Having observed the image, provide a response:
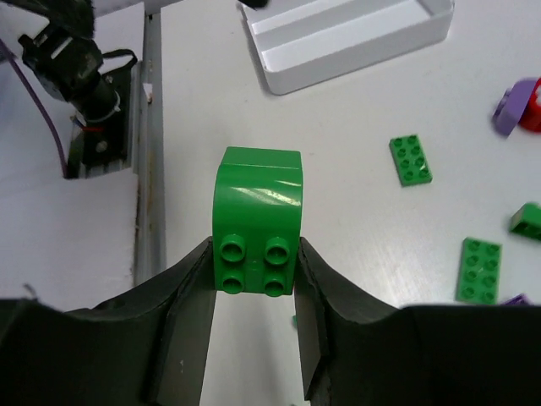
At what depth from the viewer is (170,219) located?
42.6 centimetres

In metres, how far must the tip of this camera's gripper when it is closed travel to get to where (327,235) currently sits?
0.23

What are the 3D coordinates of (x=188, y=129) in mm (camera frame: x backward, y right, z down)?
(-491, -122, -116)

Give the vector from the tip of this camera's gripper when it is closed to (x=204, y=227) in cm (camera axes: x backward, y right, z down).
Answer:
(-26.0, -7.6, 0.7)

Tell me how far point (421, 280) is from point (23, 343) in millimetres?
347

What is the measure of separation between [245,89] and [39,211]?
353mm

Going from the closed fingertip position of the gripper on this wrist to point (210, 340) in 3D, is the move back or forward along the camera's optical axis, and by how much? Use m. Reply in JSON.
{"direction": "forward", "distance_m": 0.196}

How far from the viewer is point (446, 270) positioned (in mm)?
328

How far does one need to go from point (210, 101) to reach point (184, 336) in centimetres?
47.0

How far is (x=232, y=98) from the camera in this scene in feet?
1.65

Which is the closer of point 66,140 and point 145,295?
point 145,295

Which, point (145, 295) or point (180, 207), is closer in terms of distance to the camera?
point (145, 295)

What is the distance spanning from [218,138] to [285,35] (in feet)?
0.67

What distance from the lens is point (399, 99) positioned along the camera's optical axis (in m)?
0.43

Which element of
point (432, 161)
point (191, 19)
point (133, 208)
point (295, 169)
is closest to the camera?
point (295, 169)

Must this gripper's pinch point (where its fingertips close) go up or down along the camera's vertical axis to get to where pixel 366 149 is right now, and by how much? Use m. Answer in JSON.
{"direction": "up", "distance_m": 0.089}

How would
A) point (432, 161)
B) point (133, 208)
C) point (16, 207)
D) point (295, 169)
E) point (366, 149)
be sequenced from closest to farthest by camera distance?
point (295, 169) → point (432, 161) → point (366, 149) → point (133, 208) → point (16, 207)

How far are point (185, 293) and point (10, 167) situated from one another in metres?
0.61

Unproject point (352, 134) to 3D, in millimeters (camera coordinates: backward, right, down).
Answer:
(-425, 106, -95)

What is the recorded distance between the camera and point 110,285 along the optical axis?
39.5 centimetres

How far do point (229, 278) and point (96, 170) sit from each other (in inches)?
17.47

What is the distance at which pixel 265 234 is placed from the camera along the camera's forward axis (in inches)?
4.70

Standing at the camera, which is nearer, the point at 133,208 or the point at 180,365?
the point at 180,365

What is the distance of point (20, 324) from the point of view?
0.04 meters

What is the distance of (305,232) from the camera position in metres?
0.38

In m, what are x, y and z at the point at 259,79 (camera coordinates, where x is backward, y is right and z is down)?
(-0.508, -0.018, -0.197)

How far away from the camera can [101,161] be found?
48.9cm
